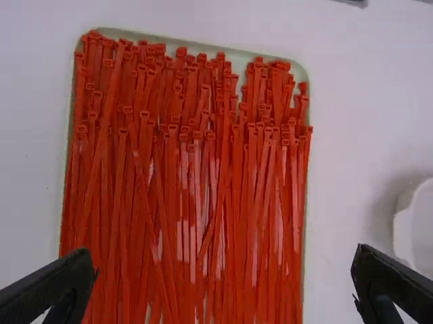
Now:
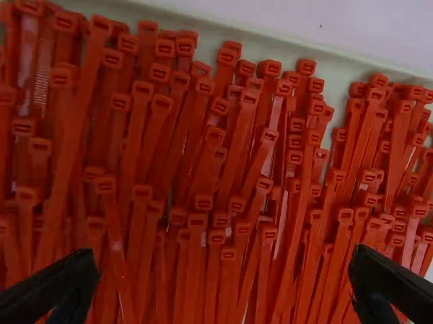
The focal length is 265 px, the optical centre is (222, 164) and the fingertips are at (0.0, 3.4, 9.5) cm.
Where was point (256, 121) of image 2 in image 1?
[197, 82]
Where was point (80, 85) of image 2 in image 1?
[114, 66]
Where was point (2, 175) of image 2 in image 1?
[81, 107]
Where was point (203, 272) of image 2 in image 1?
[178, 155]
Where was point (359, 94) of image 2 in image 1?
[251, 67]
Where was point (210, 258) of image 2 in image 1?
[181, 147]
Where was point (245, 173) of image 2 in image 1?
[195, 107]
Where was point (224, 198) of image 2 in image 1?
[186, 119]
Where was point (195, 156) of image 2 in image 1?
[169, 97]
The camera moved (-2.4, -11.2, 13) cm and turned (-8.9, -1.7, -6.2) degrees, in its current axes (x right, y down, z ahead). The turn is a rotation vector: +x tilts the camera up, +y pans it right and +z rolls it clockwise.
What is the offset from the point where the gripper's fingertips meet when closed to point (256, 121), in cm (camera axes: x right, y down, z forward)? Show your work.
Same point in image 1: (197, 82)
Lens distortion: small
Without the rotation = (197, 82) rotated by (8.9, 1.7, 6.2) degrees = (215, 33)
Parallax in y = 33 - 121 = -88 px
Pixels from centre = 33 - 164 = -131 px
Depth = (focal length · move down - pixels from centre · move ahead) / parallax = (265 · (-11.2) - (-131) · 13) / (-88) = (-2968 - (-1703)) / (-88) = -1265 / (-88) = 14.4 cm
Right of the camera = (x - centre x) · depth / focal length = (256 - 222) · 14.4 / 265 = 1.8 cm
Down from the camera = (y - centre y) · depth / focal length = (121 - 164) · 14.4 / 265 = -2.3 cm
Offset = (right, down, depth) - fingertips = (1.8, -2.3, 14.4) - (0.0, 3.4, 9.5) = (1.8, -5.7, 4.9) cm
If I closed now, would that point be between the fingertips? no
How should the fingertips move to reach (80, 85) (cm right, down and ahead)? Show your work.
Same point in image 1: (114, 66)
Lens distortion: small
Without the rotation = (114, 66) rotated by (8.9, 1.7, 6.2) degrees = (129, 6)
Parallax in y = 6 - 85 = -79 px
Pixels from centre = 6 - 164 = -158 px
Depth = (focal length · move down - pixels from centre · move ahead) / parallax = (265 · (-11.2) - (-158) · 13) / (-79) = (-2968 - (-2054)) / (-79) = -914 / (-79) = 11.6 cm
Right of the camera = (x - centre x) · depth / focal length = (80 - 222) · 11.6 / 265 = -6.2 cm
Down from the camera = (y - centre y) · depth / focal length = (85 - 164) · 11.6 / 265 = -3.5 cm
Offset = (right, down, depth) - fingertips = (-6.2, -3.5, 11.6) - (0.0, 3.4, 9.5) = (-6.2, -6.9, 2.1) cm
If I closed now, would that point be between the fingertips? no
